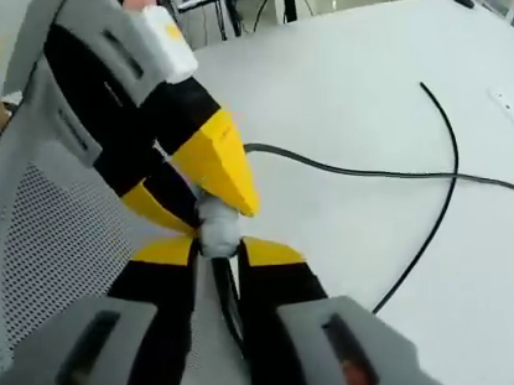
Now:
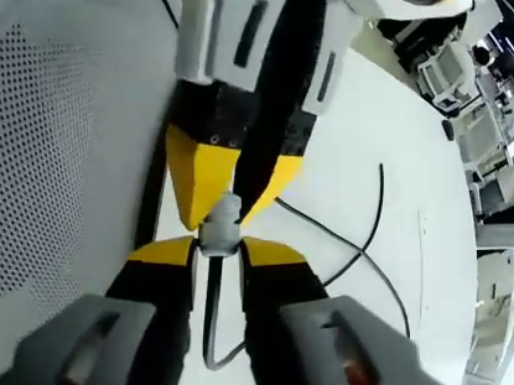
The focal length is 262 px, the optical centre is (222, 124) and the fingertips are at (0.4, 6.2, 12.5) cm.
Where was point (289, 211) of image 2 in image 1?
[357, 176]
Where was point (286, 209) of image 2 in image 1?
[353, 176]
